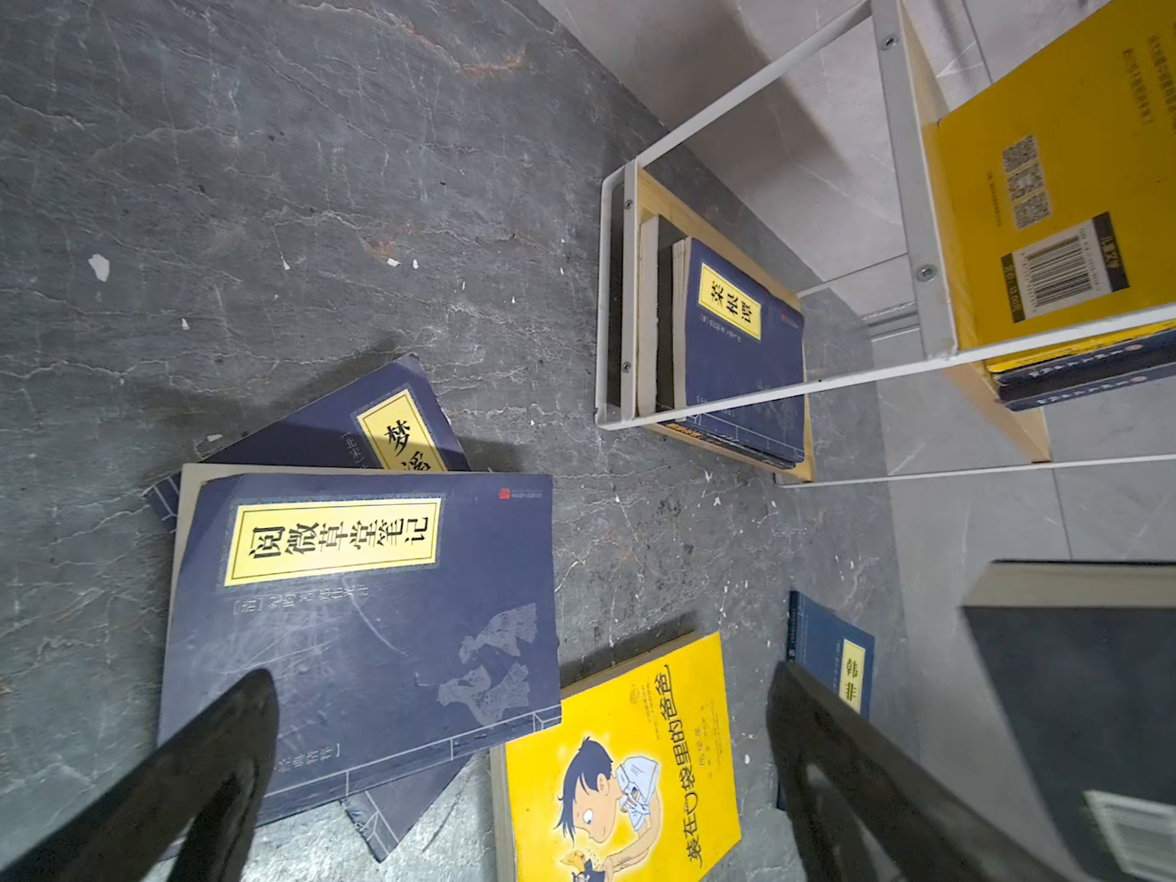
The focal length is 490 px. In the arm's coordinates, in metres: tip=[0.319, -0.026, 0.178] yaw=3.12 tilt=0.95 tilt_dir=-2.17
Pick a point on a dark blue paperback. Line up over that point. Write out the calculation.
Dark blue paperback: pixel (376, 586)
Where the gripper would land: (308, 634)
Gap right in the image ≈ 0.028 m
Gap up in the image ≈ 0.019 m
Image right, in the arm's axes = (cos(yaw), sin(yaw)) = (cos(3.12), sin(3.12)) = (-1.000, 0.022)
Image up, in the arm's axes = (-sin(yaw), cos(yaw)) = (-0.022, -1.000)
Move = gap right × image right + gap up × image up = 0.028 × (-1.000, 0.022) + 0.019 × (-0.022, -1.000) = (-0.028, -0.018) m
Target = tip + move = (0.319, -0.026) + (-0.028, -0.018) = (0.291, -0.044) m
Distance to move = √((-0.028)² + (-0.018)²) = 0.033 m
Lined up to begin with (within 0.02 m)? 0.033 ≥ 0.02, so no
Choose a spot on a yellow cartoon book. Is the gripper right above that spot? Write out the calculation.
Yellow cartoon book: pixel (611, 791)
Where the gripper would land: (308, 634)
Gap right in the image ≈ 0.187 m
Gap up in the image ≈ -0.095 m
Image right, in the arm's axes = (cos(yaw), sin(yaw)) = (cos(3.12), sin(3.12)) = (-1.000, 0.022)
Image up, in the arm's axes = (-sin(yaw), cos(yaw)) = (-0.022, -1.000)
Move = gap right × image right + gap up × image up = 0.187 × (-1.000, 0.022) + (-0.095) × (-0.022, -1.000) = (-0.185, 0.099) m
Target = tip + move = (0.319, -0.026) + (-0.185, 0.099) = (0.134, 0.073) m
Distance to move = √((-0.185)² + 0.099²) = 0.210 m
Lined up (within 0.02 m)? 0.210 ≥ 0.02, so no
